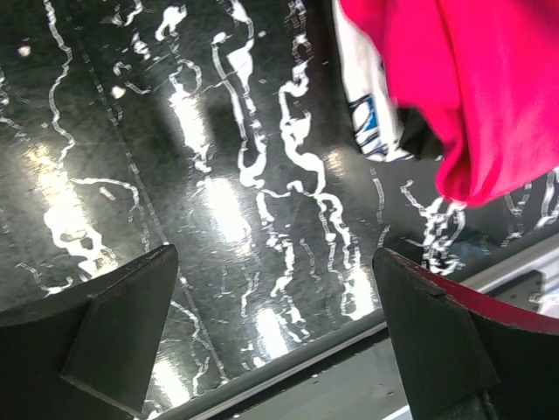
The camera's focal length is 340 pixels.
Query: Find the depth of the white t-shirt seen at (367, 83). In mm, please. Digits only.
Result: 246
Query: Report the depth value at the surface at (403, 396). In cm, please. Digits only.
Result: 39.7
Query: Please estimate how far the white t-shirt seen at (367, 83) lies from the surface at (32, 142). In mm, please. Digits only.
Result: 221
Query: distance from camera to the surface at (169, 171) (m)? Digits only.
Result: 0.232
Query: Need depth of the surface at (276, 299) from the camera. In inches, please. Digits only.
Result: 11.7
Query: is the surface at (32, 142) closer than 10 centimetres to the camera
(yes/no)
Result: No
